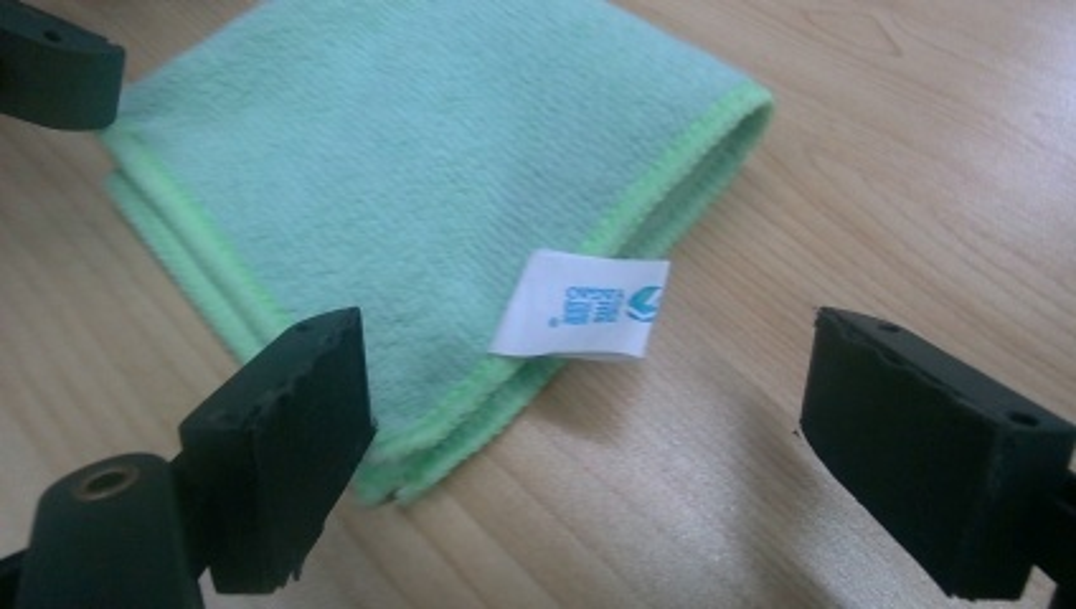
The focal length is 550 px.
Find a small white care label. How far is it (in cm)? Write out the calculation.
Position in the image: (584, 303)
Edges: (574, 357), (585, 258)
Size in the image = sqrt((585 - 574)^2 + (357 - 258)^2) = 100 px
True size: about 2.0 cm
Distance from the camera = focal length * true size / size in the image = 550 * 2.0 / 100 = 11.0 cm
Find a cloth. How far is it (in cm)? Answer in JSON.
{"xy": [374, 145], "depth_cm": 13.5}
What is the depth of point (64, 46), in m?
0.11
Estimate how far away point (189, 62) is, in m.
0.14
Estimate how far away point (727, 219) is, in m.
0.14
